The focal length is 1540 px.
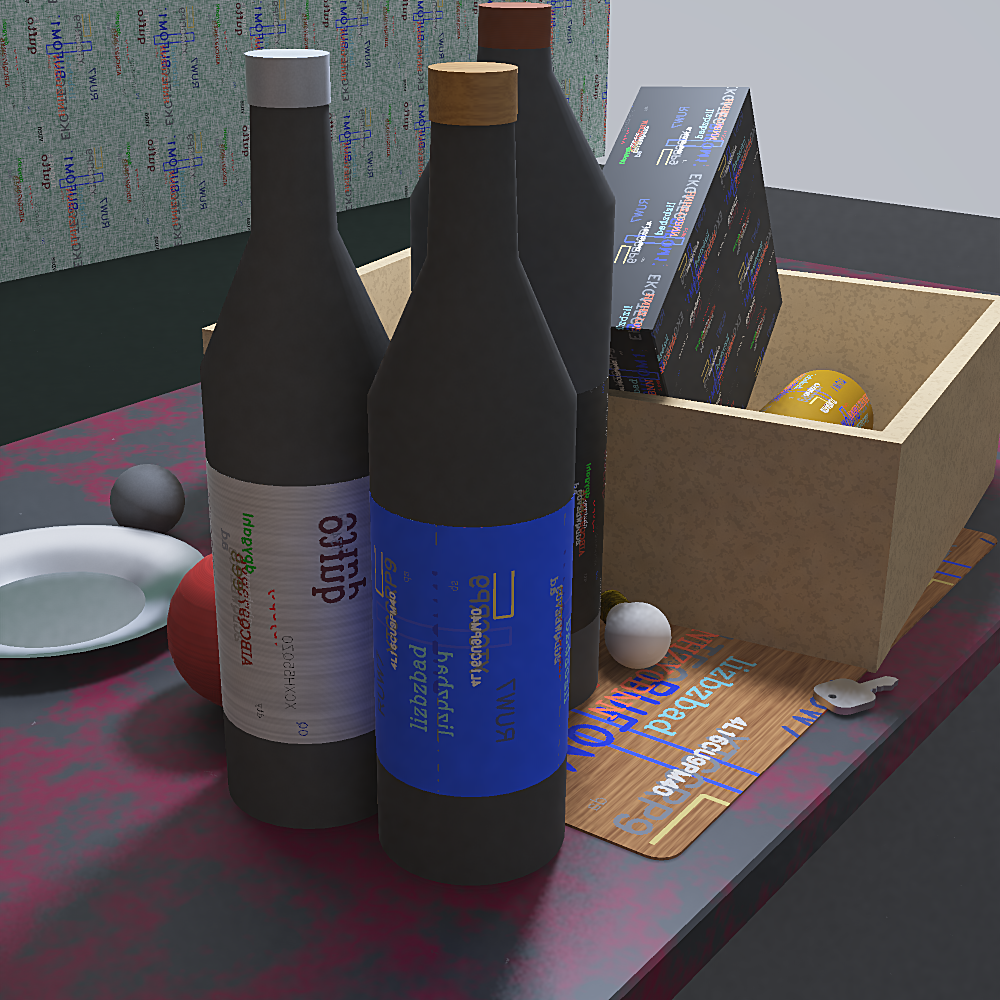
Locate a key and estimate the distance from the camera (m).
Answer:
(851,694), 0.726 m

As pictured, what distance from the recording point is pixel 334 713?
0.609 m

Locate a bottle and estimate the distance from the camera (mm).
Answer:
(472,522), 535 mm

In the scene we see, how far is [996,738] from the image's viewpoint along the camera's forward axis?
6.697 ft

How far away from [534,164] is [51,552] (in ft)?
1.275

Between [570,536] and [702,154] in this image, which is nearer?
[570,536]

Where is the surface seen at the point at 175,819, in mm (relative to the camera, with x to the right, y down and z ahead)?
(-134, 132, 635)

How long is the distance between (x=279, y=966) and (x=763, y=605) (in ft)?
1.072

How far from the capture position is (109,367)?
3529mm

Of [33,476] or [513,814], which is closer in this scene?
[513,814]

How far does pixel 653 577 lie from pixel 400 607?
0.264 metres

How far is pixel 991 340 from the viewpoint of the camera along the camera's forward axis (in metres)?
0.892

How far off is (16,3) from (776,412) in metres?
3.692

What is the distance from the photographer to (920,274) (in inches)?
173.92

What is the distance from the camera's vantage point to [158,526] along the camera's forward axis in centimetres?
88.6

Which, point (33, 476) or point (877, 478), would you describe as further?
point (33, 476)

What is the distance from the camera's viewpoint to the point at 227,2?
15.083 ft

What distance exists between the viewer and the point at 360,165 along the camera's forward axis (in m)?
5.188

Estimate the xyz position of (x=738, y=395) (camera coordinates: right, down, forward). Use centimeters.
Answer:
(13.8, -6.0, 89.0)
